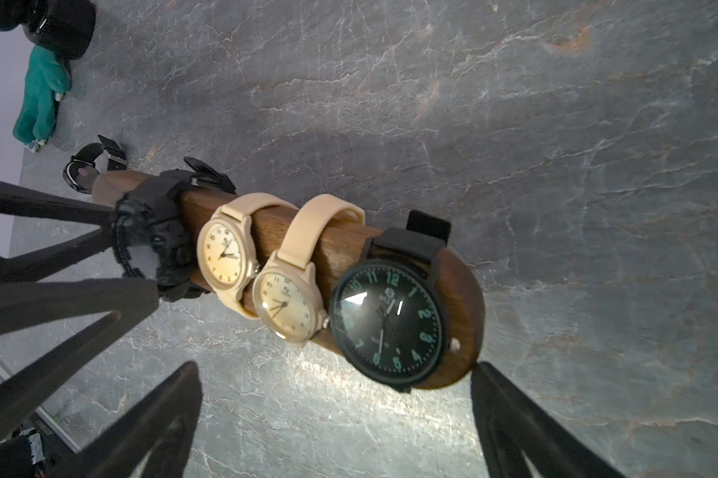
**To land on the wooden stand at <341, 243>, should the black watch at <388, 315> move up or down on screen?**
up

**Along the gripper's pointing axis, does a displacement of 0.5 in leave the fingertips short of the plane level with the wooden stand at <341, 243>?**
yes

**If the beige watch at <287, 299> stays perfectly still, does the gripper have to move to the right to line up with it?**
no

